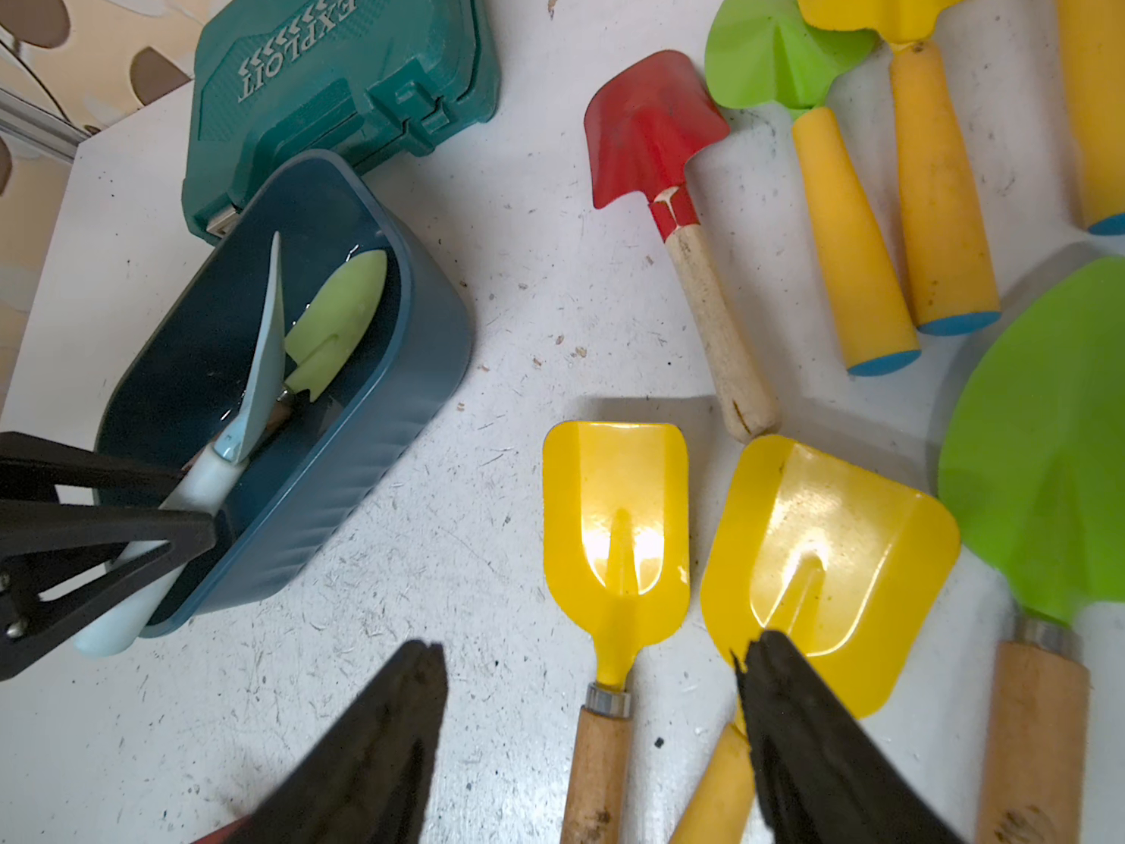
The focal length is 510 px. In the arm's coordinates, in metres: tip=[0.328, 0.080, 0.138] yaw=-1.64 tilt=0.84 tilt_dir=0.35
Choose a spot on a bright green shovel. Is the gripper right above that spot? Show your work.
Bright green shovel: at (1088, 443)
Going straight down, the gripper lands at: (708, 603)
Offset right in the picture ≈ 0.125 m
Offset up in the picture ≈ 0.052 m
Picture right, in the arm's axes = (cos(yaw), sin(yaw)) = (cos(-1.64), sin(-1.64)) = (-0.069, -0.998)
Picture up, in the arm's axes = (-sin(yaw), cos(yaw)) = (0.998, -0.069)
Move = offset right · picture right + offset up · picture up = 0.125 · (-0.069, -0.998) + 0.052 · (0.998, -0.069) = (0.043, -0.128) m
New position = tip + move = (0.328, 0.080) + (0.043, -0.128) = (0.371, -0.048) m
Length of the move = √(0.043² + (-0.128)²) = 0.135 m
Lined up (within 0.02 m)? 0.135 ≥ 0.02, so no
